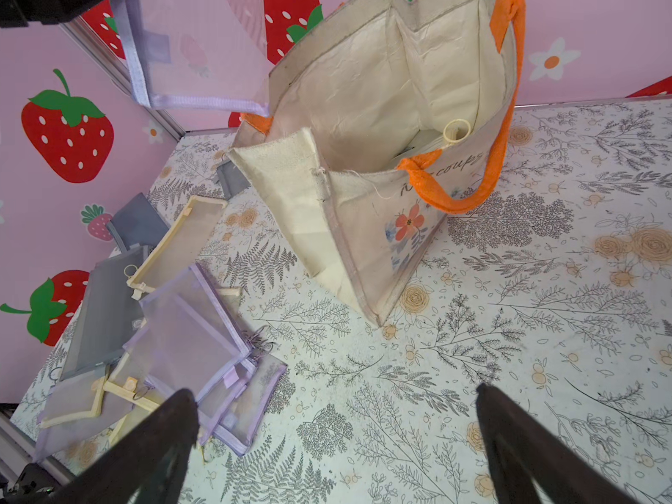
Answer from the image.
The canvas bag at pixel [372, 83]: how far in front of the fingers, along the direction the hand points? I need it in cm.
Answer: 40.8
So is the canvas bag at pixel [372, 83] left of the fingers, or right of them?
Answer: right
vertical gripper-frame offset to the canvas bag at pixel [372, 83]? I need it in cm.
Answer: up by 9.9
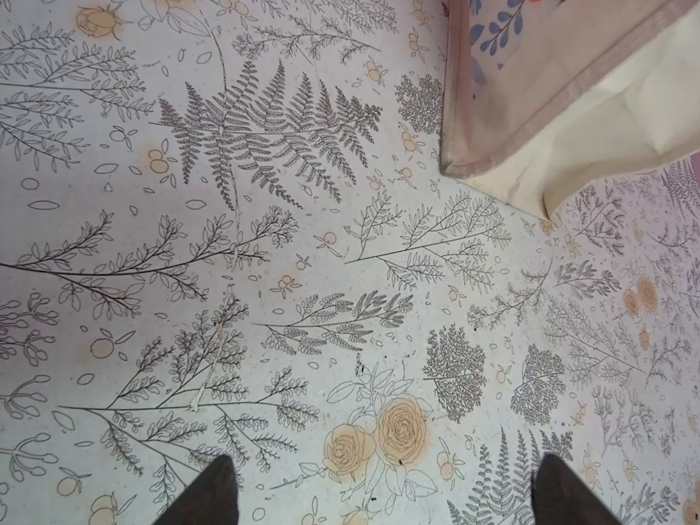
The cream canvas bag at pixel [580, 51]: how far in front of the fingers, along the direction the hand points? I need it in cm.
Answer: 21.3
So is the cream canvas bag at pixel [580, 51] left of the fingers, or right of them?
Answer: right
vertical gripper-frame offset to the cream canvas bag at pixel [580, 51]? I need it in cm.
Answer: up by 7.1
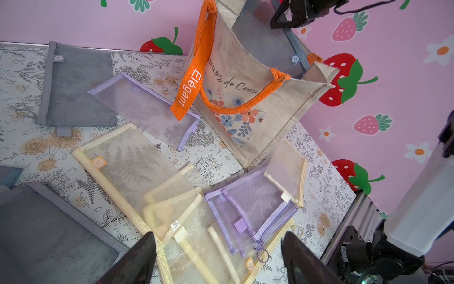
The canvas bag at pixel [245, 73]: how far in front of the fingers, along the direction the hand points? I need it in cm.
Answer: 24.1
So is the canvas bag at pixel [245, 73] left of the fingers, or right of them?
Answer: right
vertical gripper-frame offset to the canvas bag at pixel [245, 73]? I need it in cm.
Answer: up by 7.0
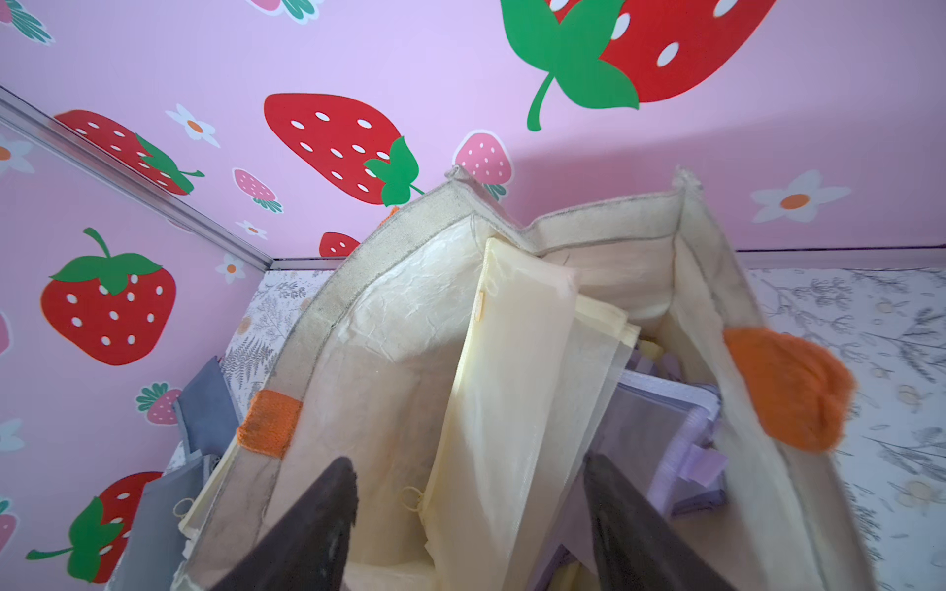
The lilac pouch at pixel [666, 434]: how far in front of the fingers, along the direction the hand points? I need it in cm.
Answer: 8.8
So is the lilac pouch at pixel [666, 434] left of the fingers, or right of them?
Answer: right
